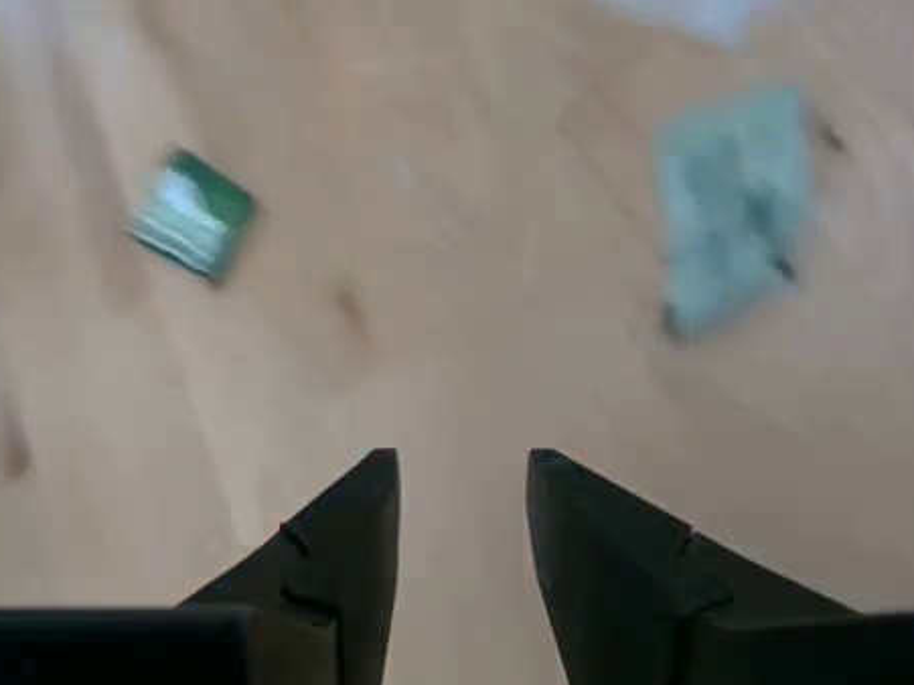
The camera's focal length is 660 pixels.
| the pale packet distance from lens | 152 mm |
| the pale packet actual length | 51 mm |
